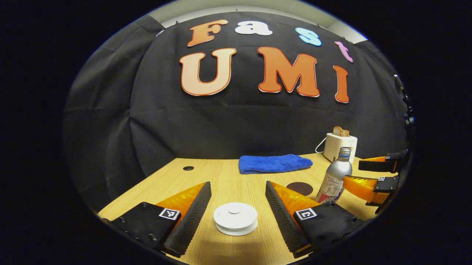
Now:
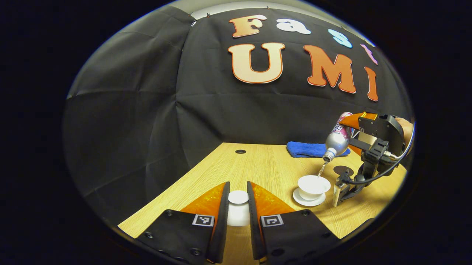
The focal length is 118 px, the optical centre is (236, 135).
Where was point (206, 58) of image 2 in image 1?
[159, 71]
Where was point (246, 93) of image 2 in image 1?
[194, 106]
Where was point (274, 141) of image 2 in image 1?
[227, 155]
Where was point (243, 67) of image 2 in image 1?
[191, 78]
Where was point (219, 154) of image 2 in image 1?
[166, 171]
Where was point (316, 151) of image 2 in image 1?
[270, 166]
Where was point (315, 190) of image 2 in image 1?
[235, 222]
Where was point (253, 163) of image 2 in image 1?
[195, 181]
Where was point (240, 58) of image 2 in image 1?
[189, 69]
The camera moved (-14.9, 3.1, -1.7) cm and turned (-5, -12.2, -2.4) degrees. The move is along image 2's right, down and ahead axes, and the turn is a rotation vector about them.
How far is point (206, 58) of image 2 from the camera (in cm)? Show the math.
Match in image 1: (159, 71)
Lens distortion: too large to triangulate
Depth by eye ≈ 53.8 cm
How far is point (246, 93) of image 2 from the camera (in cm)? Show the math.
Match in image 1: (194, 106)
Lens distortion: too large to triangulate
Depth by eye ≈ 59.0 cm
